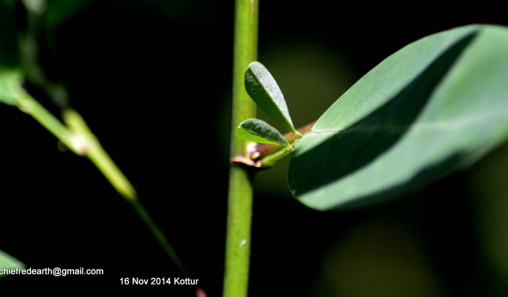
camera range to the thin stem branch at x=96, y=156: 6 centimetres.
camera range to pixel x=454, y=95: 3 centimetres.
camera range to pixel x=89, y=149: 6 centimetres.
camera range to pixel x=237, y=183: 5 centimetres.
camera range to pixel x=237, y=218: 5 centimetres.
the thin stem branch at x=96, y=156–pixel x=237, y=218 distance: 3 centimetres.
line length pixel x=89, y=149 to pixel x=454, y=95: 5 centimetres.
